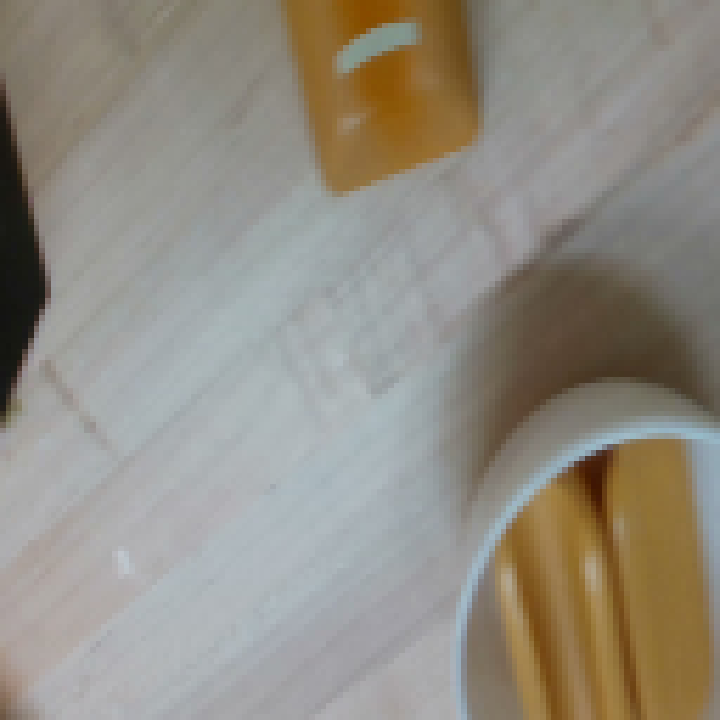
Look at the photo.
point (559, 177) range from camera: 216mm
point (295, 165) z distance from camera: 218mm
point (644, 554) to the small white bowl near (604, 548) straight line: 11mm
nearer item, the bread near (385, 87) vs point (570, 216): the bread near (385, 87)
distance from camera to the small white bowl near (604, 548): 208mm
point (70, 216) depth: 225mm
